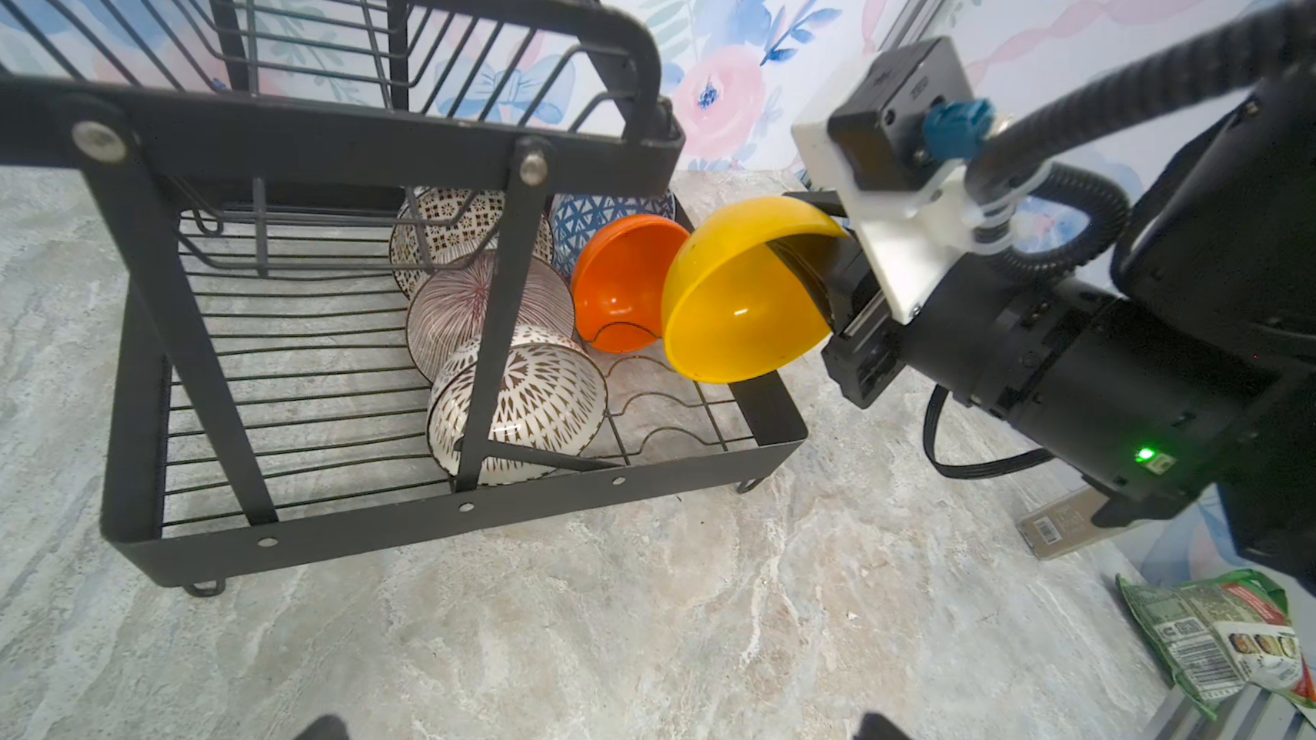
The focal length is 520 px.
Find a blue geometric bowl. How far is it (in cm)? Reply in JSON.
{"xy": [580, 214], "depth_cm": 40.7}
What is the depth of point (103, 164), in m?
0.110
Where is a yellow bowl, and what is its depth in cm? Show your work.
Location: (744, 320)
Edge pixels: (735, 381), (764, 198)
Size in the image = √((764 - 735)² + (381 - 198)²) = 185 px
Actual size ≈ 9.9 cm
Distance from the camera = focal length × actual size / size in the image = 520 × 9.9 / 185 = 27.8 cm
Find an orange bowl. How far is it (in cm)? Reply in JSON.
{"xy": [626, 258], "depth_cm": 41.7}
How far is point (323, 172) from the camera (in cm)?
12.9
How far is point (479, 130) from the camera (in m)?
0.137
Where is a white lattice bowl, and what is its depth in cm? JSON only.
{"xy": [554, 393], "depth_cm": 36.5}
